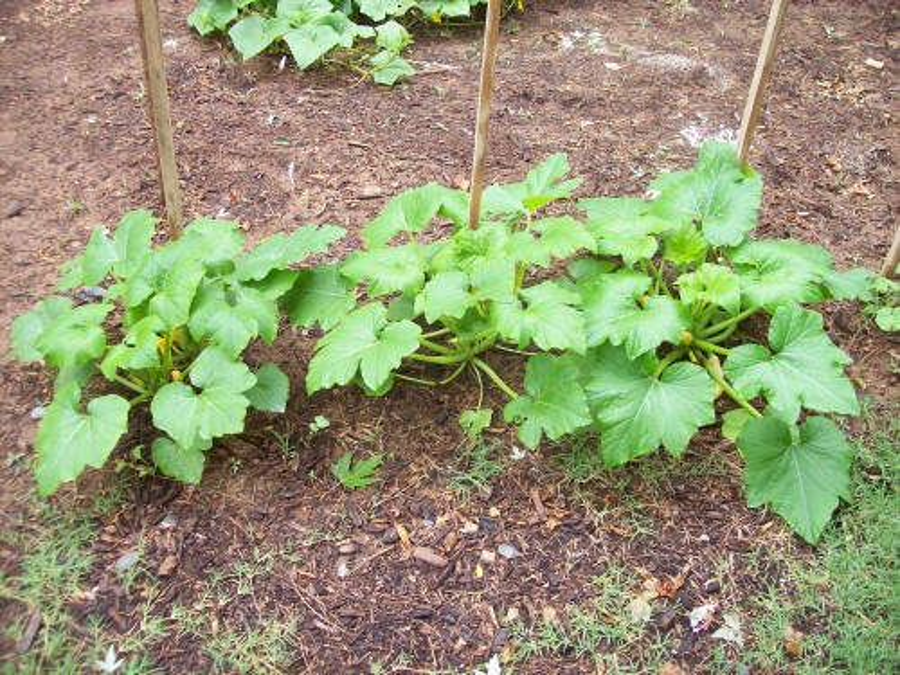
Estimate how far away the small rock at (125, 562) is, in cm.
251.1
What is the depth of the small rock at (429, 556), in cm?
256.6
